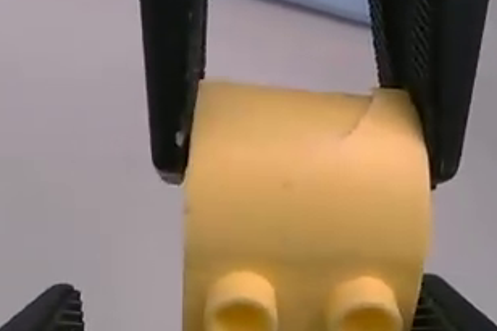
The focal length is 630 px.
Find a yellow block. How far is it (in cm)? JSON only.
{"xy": [305, 207], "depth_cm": 8.1}
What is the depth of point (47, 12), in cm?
43.1
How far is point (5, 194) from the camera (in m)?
0.328
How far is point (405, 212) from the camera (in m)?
0.082
